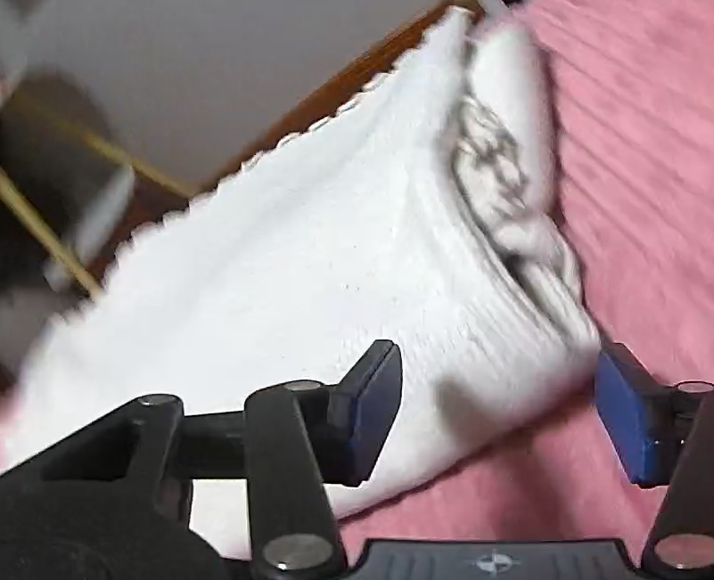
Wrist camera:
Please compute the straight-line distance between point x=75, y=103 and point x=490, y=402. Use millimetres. ~1884 mm.
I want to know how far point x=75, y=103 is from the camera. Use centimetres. ~175.6 cm.
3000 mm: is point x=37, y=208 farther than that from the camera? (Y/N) N.
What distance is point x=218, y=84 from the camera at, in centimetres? ~175.9 cm.
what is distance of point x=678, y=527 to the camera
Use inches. ~2.4 in.
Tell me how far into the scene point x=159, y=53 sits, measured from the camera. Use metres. ~1.685 m.
